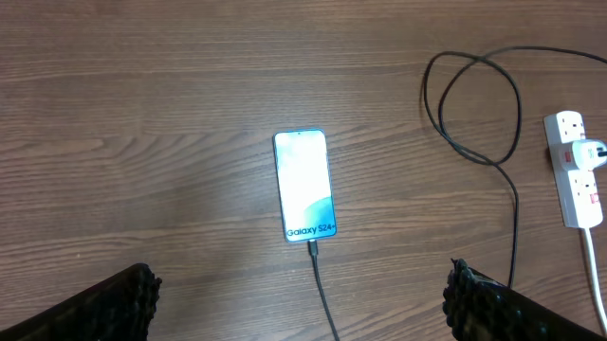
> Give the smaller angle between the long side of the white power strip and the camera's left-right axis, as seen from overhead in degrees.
81
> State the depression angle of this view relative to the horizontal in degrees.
76
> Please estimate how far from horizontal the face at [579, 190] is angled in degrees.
3
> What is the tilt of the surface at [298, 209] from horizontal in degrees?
2
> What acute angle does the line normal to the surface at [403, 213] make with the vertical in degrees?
0
